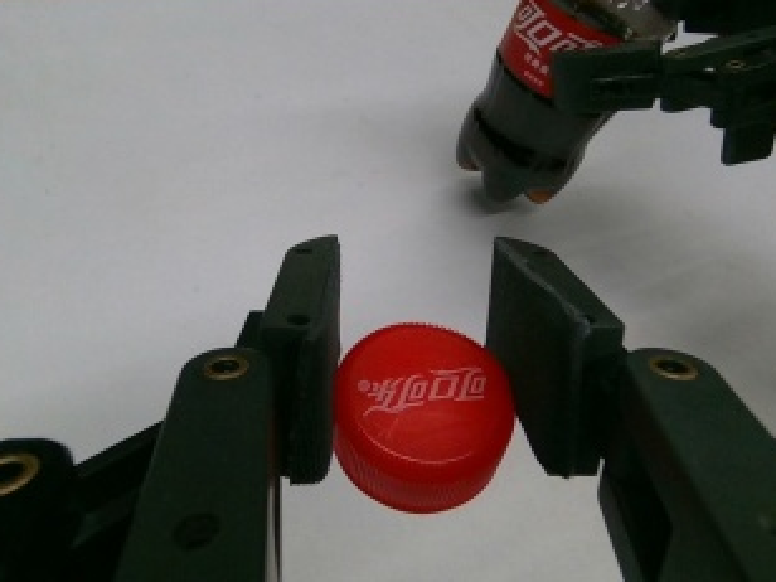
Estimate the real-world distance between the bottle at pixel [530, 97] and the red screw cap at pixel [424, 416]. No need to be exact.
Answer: 0.19 m
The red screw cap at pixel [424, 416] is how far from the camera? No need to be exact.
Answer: 0.09 m
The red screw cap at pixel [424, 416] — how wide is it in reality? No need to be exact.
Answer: 0.03 m
